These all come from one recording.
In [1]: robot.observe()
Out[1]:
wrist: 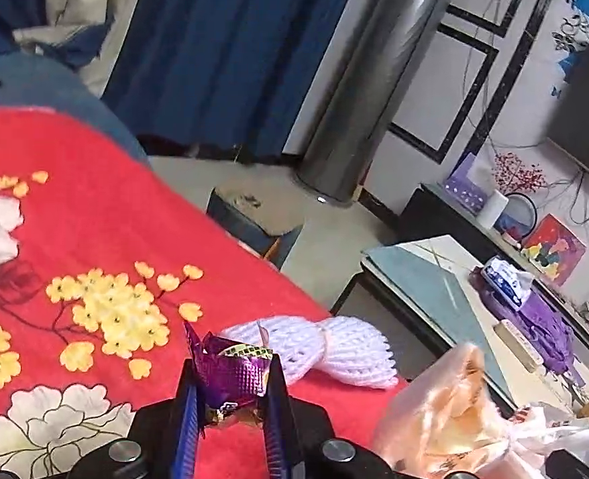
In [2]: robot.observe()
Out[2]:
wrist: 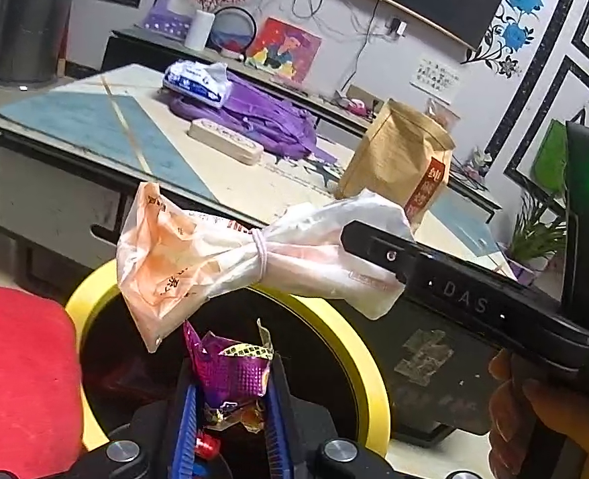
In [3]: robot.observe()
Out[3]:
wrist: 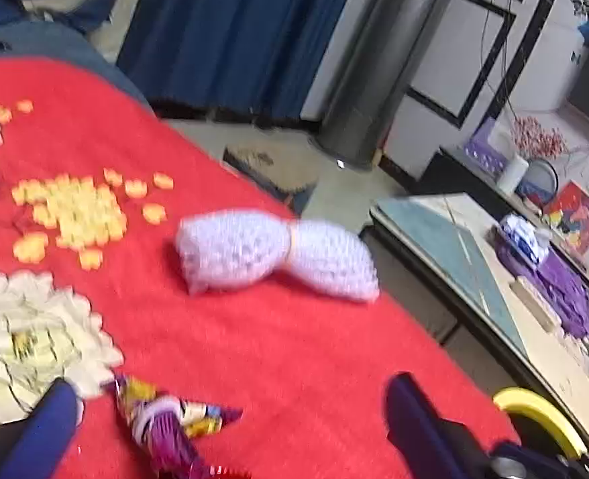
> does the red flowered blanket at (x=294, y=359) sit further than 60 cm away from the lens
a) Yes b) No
b) No
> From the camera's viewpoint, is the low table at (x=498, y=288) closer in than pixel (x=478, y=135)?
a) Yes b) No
a) Yes
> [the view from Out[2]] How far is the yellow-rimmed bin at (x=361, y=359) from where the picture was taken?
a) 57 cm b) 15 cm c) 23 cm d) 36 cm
d) 36 cm
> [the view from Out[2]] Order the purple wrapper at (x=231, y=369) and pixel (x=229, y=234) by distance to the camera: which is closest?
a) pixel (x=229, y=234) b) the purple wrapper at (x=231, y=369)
b) the purple wrapper at (x=231, y=369)
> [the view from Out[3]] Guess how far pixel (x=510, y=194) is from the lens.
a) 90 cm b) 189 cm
b) 189 cm
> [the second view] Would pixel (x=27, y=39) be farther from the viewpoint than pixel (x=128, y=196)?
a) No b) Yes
b) Yes
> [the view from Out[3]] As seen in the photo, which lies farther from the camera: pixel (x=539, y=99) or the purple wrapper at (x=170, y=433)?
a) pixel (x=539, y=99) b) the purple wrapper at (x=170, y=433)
a) pixel (x=539, y=99)
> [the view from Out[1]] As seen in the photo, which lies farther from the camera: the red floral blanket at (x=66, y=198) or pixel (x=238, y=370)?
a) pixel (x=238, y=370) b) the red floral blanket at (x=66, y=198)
b) the red floral blanket at (x=66, y=198)
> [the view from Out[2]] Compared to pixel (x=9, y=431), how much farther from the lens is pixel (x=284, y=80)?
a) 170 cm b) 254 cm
a) 170 cm
